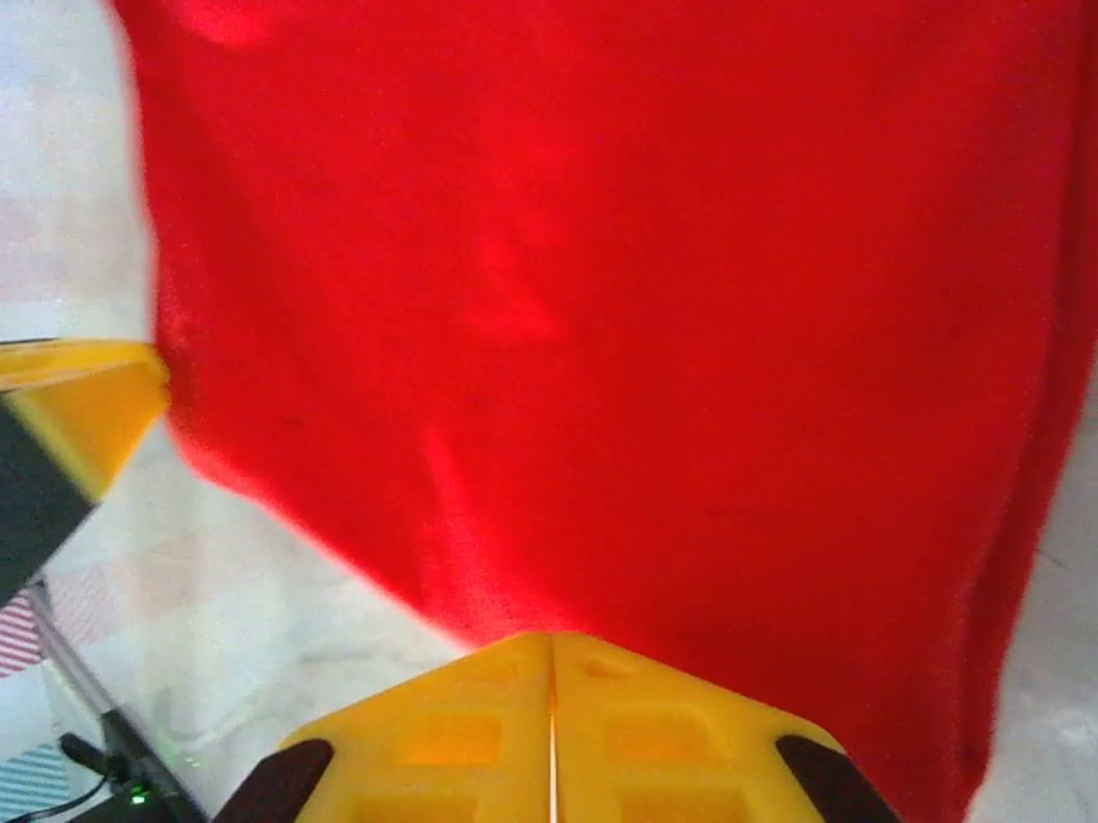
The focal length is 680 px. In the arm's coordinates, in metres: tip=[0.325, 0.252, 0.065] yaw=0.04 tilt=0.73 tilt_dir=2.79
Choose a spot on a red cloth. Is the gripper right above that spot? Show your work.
Red cloth: at (601, 309)
Where the gripper would land: (699, 564)
Gap right in the picture ~ -0.022 m
Gap up in the picture ~ 0.046 m
Picture right, in the arm's axes = (cos(yaw), sin(yaw)) = (cos(0.04), sin(0.04)) = (0.999, 0.040)
Picture up, in the arm's axes = (-sin(yaw), cos(yaw)) = (-0.040, 0.999)
Move = gap right * picture right + gap up * picture up = -0.022 * (0.999, 0.040) + 0.046 * (-0.040, 0.999) = (-0.024, 0.045) m
New position = tip + move = (0.325, 0.252) + (-0.024, 0.045) = (0.301, 0.297) m
Distance to move = sqrt((-0.024)**2 + 0.045**2) = 0.051 m
Lined up (within 0.02 m)? 0.051 >= 0.02, so no
